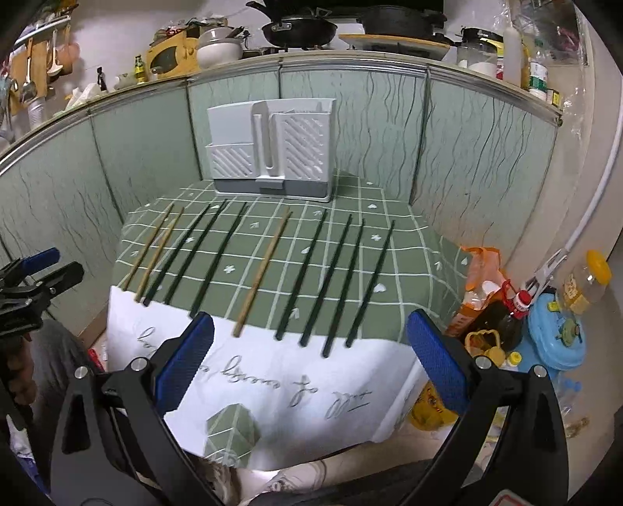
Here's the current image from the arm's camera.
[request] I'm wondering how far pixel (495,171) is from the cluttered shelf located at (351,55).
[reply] 53.1 centimeters.
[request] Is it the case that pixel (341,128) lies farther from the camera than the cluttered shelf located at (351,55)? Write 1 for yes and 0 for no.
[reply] 1
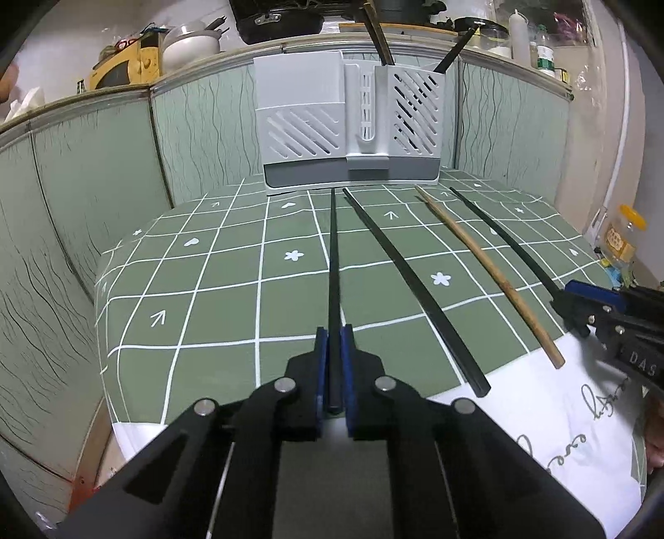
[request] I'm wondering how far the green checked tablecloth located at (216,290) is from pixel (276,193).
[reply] 18.1 centimeters.
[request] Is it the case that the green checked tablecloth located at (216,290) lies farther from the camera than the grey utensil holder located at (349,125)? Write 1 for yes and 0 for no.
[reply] 0
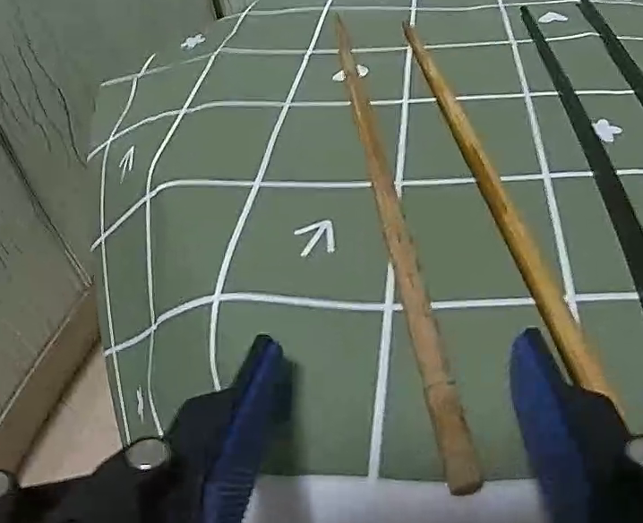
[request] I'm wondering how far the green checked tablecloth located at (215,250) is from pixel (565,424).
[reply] 11.8 centimeters.
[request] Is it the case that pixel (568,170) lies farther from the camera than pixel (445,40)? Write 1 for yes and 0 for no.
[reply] 0
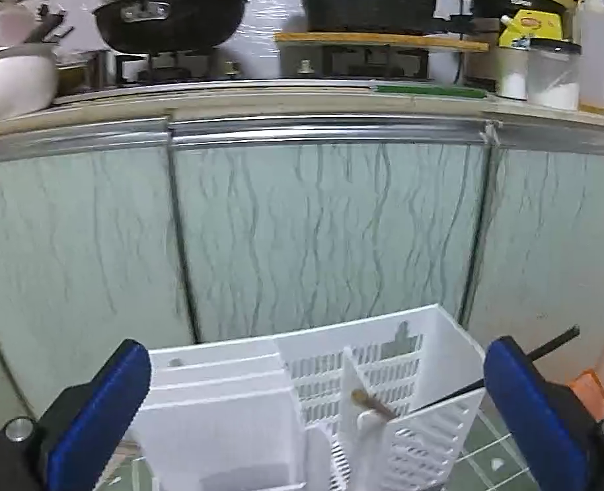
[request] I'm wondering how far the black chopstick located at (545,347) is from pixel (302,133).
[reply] 39.8 centimeters.
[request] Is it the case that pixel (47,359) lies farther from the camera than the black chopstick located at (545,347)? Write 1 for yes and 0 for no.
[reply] 1
